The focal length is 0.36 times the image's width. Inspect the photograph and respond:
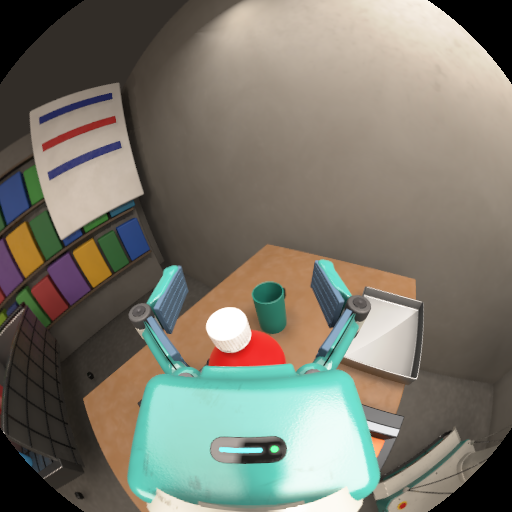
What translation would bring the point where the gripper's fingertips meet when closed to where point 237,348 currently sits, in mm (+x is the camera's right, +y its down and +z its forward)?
(-10, 63, 7)

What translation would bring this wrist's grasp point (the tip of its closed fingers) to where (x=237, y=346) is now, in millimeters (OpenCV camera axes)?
(-10, 60, 6)

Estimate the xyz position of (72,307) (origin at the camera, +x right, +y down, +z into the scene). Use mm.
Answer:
(-1780, 500, 1122)

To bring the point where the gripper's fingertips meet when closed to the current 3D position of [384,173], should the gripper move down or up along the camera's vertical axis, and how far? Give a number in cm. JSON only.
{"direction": "up", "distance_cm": 29.2}

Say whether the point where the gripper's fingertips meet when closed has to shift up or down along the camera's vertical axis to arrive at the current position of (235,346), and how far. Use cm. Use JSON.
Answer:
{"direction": "down", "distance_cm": 6.0}

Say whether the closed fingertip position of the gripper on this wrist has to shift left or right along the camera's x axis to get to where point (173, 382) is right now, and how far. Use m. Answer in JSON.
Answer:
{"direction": "left", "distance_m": 0.020}

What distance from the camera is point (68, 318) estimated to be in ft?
3.726

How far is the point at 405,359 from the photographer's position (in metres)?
0.261

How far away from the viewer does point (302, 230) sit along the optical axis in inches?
32.46

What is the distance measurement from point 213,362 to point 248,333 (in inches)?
2.52

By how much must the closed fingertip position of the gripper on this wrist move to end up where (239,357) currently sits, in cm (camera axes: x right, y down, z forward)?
(-0.9, 7.8, 1.7)

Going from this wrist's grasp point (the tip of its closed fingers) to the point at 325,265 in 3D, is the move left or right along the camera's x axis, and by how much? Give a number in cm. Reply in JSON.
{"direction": "right", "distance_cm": 5.3}

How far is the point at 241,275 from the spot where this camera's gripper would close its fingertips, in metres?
0.504

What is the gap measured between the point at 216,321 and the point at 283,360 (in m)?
0.092

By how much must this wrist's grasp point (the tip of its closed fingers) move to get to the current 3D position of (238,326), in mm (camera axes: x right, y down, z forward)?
(-8, 42, 7)

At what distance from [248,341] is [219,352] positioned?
3.7 cm

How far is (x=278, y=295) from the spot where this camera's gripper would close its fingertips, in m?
0.303

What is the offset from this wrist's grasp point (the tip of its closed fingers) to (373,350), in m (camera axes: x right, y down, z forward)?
(0.260, 0.189, 0.174)

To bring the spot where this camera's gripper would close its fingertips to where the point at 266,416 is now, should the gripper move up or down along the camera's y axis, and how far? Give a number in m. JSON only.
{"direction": "down", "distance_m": 0.028}

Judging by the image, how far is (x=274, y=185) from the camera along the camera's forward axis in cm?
78.7
